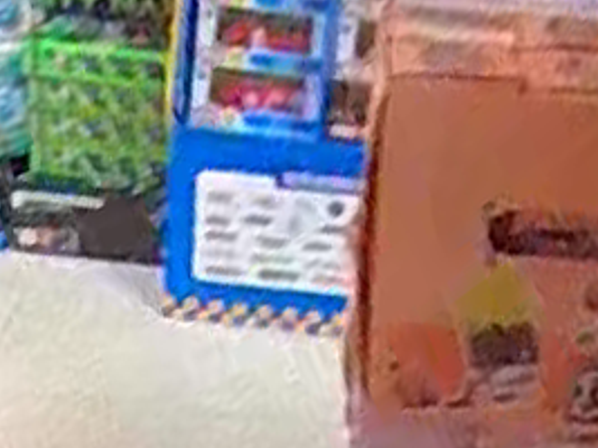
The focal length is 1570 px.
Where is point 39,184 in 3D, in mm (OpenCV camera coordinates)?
(-351, -53, 2120)

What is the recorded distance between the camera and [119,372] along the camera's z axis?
2037 mm

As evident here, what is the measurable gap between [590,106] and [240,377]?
1.386 meters

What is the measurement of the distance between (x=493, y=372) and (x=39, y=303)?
1420mm

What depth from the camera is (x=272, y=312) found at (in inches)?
78.35

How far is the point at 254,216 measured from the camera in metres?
1.912

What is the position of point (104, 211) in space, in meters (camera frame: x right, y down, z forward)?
(-0.263, -0.017, 2.116)

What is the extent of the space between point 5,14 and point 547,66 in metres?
1.515

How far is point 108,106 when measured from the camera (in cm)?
205.1

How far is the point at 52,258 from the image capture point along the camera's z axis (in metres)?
2.102

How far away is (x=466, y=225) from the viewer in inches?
27.93

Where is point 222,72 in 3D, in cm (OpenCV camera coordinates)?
(-9.3, -18.3, 191.4)

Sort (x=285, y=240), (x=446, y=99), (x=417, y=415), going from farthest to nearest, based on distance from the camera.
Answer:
1. (x=285, y=240)
2. (x=417, y=415)
3. (x=446, y=99)

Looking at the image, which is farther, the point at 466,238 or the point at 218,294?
the point at 218,294

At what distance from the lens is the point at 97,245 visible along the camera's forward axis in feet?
6.945

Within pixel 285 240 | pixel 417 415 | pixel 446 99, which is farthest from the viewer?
pixel 285 240

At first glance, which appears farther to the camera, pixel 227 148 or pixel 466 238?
pixel 227 148

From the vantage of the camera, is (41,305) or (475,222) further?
(41,305)

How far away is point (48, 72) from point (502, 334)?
56.35 inches

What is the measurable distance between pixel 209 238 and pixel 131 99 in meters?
0.242

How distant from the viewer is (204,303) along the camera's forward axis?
6.489 feet

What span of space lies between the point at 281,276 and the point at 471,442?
1195 millimetres

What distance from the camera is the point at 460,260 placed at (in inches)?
28.26
